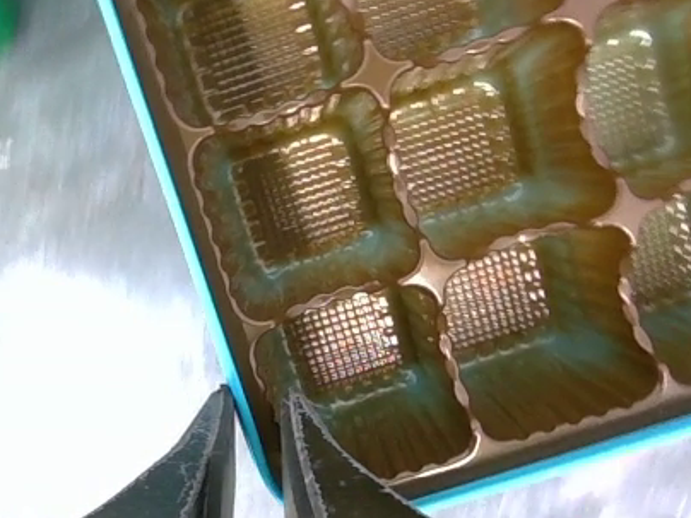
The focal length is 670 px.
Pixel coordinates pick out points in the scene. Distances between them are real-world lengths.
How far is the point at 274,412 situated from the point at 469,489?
1.81 inches

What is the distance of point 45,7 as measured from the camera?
0.181 meters

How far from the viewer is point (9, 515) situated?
0.634ft

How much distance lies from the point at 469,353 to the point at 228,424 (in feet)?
0.245

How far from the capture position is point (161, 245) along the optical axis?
190 mm

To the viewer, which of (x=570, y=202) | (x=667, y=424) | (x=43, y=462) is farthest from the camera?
(x=43, y=462)

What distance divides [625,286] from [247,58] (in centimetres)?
10.9

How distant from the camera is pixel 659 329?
167 millimetres

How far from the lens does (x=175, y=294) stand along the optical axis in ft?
0.631

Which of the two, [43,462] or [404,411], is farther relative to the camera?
[43,462]

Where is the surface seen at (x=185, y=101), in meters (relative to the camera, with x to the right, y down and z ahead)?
(-0.040, -0.039, 0.168)

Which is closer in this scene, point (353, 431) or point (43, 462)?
point (353, 431)

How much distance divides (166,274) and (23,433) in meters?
0.067

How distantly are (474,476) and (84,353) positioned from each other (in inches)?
4.58

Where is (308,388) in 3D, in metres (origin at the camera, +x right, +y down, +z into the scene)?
(-0.009, 0.033, 0.167)

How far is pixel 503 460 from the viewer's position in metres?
0.150

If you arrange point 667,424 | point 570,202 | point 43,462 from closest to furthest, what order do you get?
point 667,424 → point 570,202 → point 43,462

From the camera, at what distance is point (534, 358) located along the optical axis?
0.171 meters

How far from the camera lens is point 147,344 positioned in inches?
7.59

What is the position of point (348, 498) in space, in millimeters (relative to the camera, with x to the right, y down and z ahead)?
(0, 31, 86)

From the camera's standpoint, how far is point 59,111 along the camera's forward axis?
18.4cm

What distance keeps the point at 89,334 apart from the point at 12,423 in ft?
0.124
